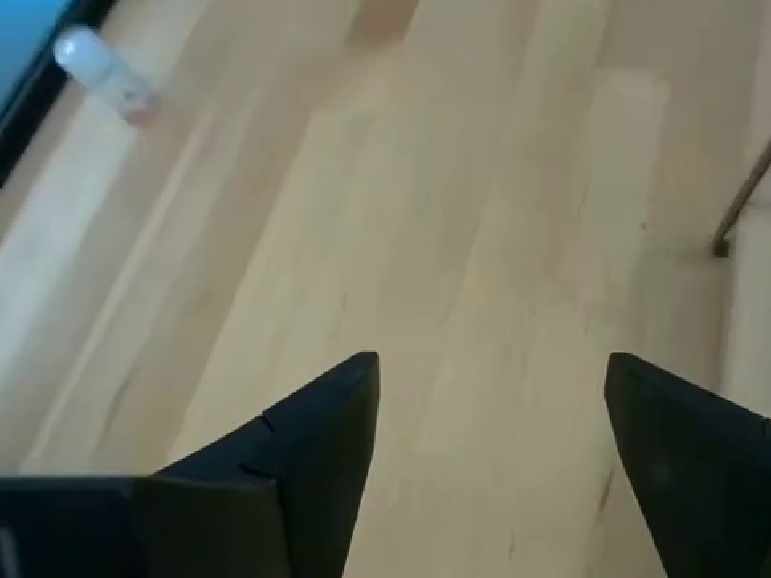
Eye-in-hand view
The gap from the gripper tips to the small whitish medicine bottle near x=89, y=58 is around 0.402 m.
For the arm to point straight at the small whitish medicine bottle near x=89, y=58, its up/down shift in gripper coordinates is 0.088 m up.
